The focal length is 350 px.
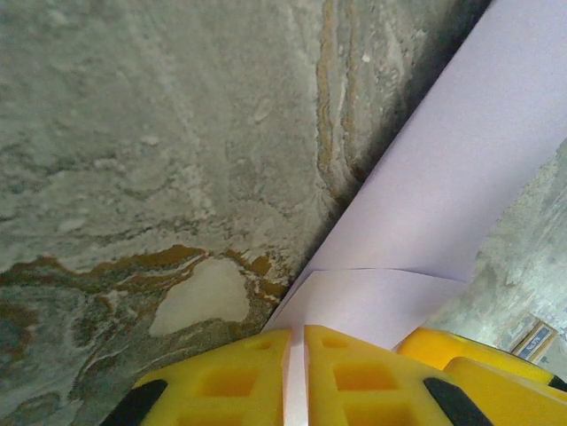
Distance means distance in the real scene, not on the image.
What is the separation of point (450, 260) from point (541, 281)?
0.657 feet

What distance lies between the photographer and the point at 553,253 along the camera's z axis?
24.2 cm

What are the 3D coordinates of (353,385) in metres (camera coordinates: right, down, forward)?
(0.013, 0.035, 0.071)

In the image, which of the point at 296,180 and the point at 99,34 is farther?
the point at 296,180

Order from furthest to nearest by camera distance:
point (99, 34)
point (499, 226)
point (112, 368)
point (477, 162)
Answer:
point (499, 226) > point (477, 162) > point (112, 368) > point (99, 34)

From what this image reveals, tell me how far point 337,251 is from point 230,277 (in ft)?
0.095

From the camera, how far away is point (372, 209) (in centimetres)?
8.4

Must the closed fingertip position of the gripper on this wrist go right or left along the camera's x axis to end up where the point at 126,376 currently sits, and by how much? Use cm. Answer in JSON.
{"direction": "left", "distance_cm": 3.2}

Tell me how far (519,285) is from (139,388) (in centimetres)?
24.8

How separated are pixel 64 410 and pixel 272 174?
2.20 inches

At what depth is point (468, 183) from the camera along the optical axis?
10.8cm

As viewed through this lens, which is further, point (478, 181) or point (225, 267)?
point (478, 181)

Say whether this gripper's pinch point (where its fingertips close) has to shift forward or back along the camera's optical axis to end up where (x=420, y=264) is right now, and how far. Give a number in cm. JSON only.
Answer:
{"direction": "forward", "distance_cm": 2.5}

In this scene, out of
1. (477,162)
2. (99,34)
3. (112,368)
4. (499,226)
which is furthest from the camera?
(499,226)

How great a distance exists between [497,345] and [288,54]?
1.120 feet

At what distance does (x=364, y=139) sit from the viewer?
0.233 ft

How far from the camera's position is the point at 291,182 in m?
0.065

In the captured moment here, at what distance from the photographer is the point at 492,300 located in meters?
0.207

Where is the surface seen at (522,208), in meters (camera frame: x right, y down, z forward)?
(0.103, -0.002, 0.152)

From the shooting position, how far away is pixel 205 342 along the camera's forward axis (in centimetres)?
7.4

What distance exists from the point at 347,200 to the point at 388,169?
0.012m

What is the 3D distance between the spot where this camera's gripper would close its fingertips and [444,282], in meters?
0.079

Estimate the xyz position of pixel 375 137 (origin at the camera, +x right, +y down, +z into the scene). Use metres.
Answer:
(0.018, -0.016, 0.073)

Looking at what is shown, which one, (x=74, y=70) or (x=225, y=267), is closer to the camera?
(x=74, y=70)

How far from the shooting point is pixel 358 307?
107 mm

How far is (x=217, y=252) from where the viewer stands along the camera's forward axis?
0.063m

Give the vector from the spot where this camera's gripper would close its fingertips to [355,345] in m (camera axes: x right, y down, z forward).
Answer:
(0.014, -0.006, -0.017)
